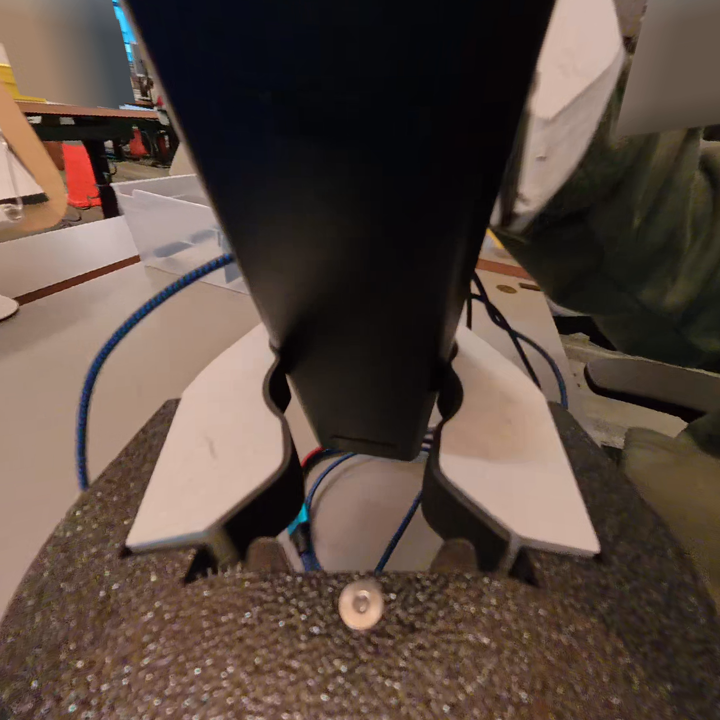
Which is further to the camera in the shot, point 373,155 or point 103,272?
point 103,272

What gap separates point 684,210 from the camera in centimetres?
21.8

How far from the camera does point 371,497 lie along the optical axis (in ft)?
0.81

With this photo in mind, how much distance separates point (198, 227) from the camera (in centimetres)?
43.0

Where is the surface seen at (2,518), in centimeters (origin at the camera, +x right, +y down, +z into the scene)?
(-19.8, 8.7, 20.6)

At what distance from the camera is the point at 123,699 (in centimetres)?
4.2

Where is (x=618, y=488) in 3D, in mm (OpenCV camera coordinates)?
(49, 24, 68)

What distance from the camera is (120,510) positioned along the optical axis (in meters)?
0.07

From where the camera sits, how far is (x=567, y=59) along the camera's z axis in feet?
0.27

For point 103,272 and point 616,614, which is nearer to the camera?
point 616,614

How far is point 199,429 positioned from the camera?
82mm

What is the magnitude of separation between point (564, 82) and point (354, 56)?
6.5 cm

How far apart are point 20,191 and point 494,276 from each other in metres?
0.64

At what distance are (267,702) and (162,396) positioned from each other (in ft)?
0.98

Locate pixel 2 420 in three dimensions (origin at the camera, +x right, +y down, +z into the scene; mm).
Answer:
(-251, 42, 260)

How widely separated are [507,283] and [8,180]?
651 mm

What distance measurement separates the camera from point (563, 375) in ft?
1.32

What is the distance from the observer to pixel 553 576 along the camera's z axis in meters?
0.06

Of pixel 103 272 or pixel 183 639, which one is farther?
pixel 103 272

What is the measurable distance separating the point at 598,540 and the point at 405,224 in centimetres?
6.2
